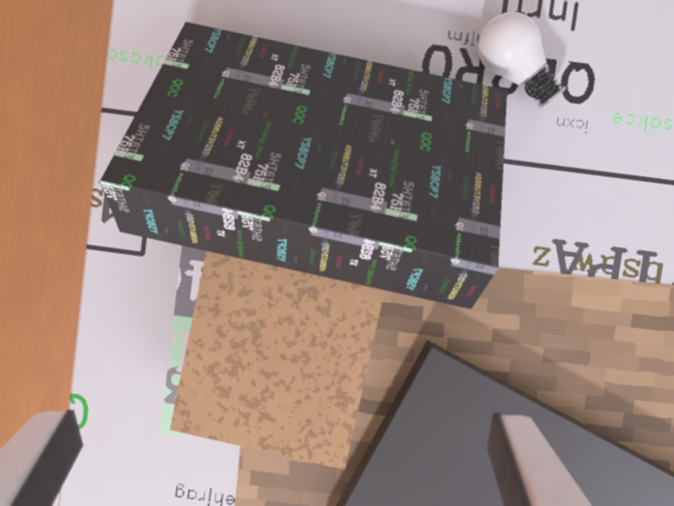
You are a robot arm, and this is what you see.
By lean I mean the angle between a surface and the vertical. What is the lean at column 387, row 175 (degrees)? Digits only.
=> 55
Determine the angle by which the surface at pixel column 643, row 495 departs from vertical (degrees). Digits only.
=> 90
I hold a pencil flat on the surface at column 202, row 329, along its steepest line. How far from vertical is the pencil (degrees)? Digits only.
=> 90
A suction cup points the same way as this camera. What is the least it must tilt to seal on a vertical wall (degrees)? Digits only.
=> 87
